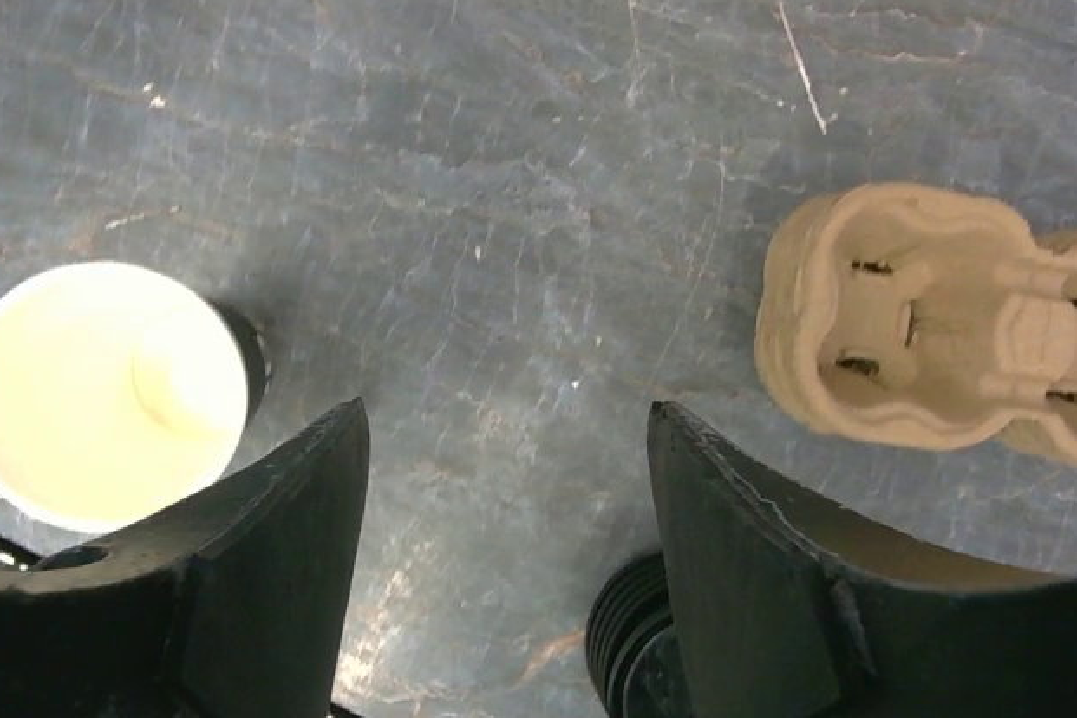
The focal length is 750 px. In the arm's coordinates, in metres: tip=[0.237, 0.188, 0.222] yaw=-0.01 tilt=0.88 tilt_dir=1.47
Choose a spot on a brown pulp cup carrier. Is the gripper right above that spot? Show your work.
Brown pulp cup carrier: at (954, 333)
Going straight down, the gripper lands at: (460, 361)
Offset right in the picture ≈ 0.216 m
Offset up in the picture ≈ 0.015 m
Picture right, in the arm's axes = (cos(yaw), sin(yaw)) = (cos(-0.01), sin(-0.01)) = (1.000, -0.010)
Picture up, in the arm's axes = (-sin(yaw), cos(yaw)) = (0.010, 1.000)
Move = offset right × picture right + offset up × picture up = 0.216 × (1.000, -0.010) + 0.015 × (0.010, 1.000) = (0.216, 0.013) m
New position = tip + move = (0.237, 0.188) + (0.216, 0.013) = (0.453, 0.201) m
Length of the move = √(0.216² + 0.013²) = 0.216 m
Lined up (within 0.02 m)? 0.216 ≥ 0.02, so no
